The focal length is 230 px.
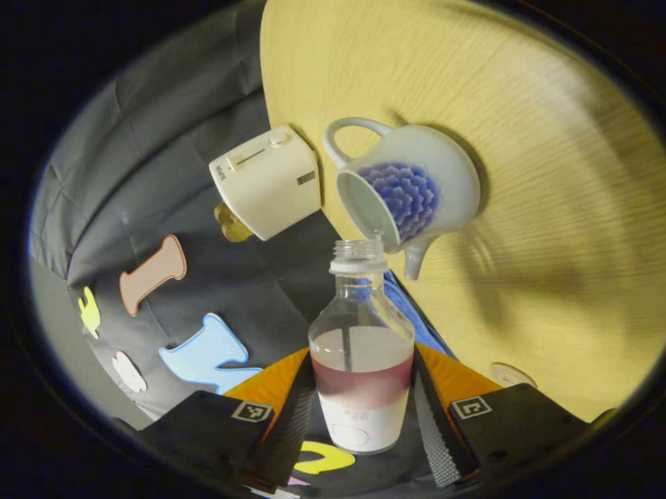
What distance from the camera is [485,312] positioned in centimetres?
18.2

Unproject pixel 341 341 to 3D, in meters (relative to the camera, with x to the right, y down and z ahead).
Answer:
(0.003, 0.052, 0.101)

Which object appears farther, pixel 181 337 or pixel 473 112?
pixel 181 337

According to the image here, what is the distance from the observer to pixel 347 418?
3.83 inches

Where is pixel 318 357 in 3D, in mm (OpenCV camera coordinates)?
(-10, 66, 107)

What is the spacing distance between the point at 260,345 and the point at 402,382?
46.0 centimetres

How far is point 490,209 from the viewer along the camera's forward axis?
11.8cm

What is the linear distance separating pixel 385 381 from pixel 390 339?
27 mm

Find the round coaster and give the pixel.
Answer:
(510, 374)

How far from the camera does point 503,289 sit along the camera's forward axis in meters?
0.144

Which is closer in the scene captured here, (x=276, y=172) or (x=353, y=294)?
(x=353, y=294)

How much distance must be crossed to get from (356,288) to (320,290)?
16.01 inches

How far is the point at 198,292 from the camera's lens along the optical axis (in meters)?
0.486

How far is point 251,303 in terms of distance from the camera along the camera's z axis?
0.489 m

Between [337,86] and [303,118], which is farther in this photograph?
[303,118]

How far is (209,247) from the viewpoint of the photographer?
0.513m

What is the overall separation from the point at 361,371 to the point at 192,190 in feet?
2.221

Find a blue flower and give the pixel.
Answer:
(411, 186)

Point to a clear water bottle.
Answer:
[361, 346]

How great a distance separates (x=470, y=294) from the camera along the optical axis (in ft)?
0.638
